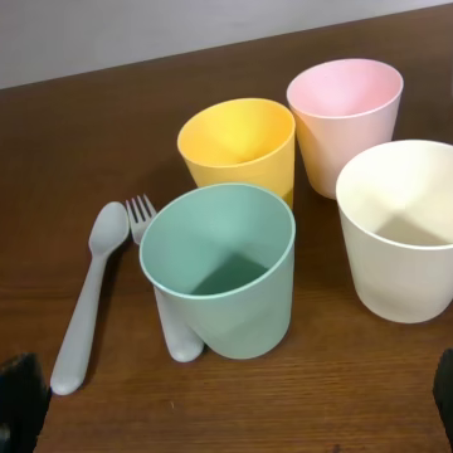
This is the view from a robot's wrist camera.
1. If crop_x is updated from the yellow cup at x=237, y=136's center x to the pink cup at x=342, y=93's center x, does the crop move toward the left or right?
Right.
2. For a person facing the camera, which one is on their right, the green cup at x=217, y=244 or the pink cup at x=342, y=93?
The green cup.
